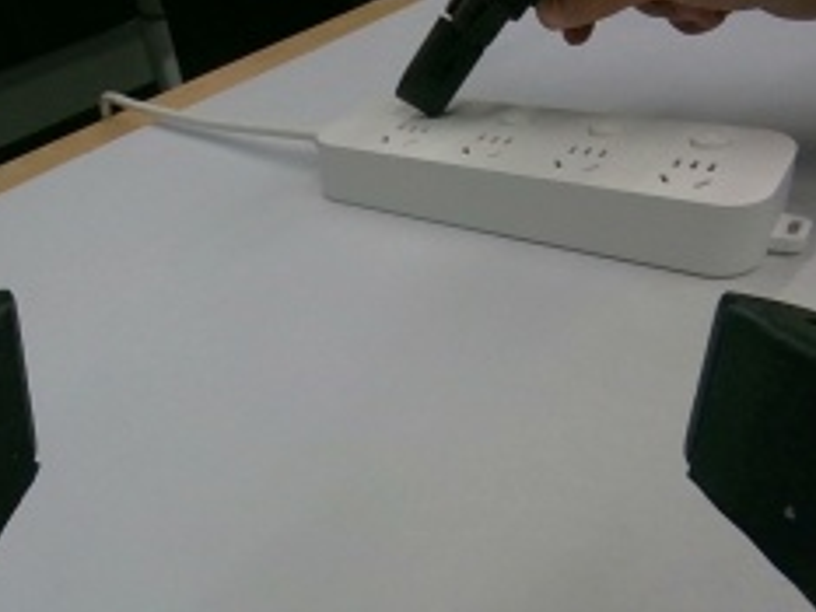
(1) Longest side of the power strip — how long? A rough figure will do.
Solution: 195 mm
(2) Estimate the camera's range to the power strip. A rough figure will do.
Solution: 292 mm
